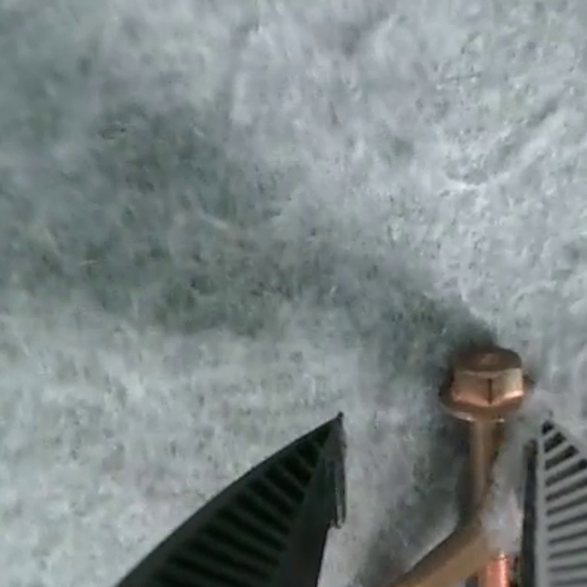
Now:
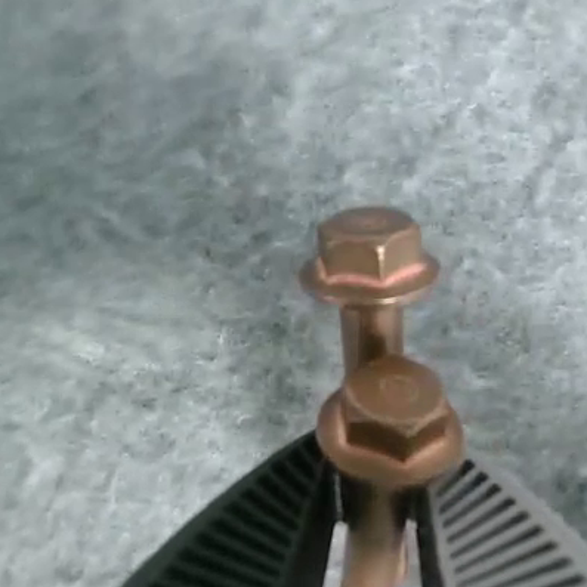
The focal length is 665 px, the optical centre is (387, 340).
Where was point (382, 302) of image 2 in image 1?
moved
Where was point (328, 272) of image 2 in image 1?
moved
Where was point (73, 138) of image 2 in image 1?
out of view
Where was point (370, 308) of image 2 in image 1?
moved
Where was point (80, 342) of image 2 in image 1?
out of view
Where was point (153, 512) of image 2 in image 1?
out of view
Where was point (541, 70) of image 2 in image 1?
out of view
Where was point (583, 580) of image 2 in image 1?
on the gripper
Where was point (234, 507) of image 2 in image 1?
on the gripper
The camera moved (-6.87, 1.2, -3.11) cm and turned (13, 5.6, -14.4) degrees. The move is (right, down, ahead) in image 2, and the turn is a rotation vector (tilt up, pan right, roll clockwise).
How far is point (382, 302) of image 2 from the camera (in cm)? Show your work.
In image 1: it moved, so can't triangulate
Depth by eye ~ 10.1 cm
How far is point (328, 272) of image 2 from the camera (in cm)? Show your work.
In image 1: it moved, so can't triangulate
Depth by eye ~ 10.3 cm
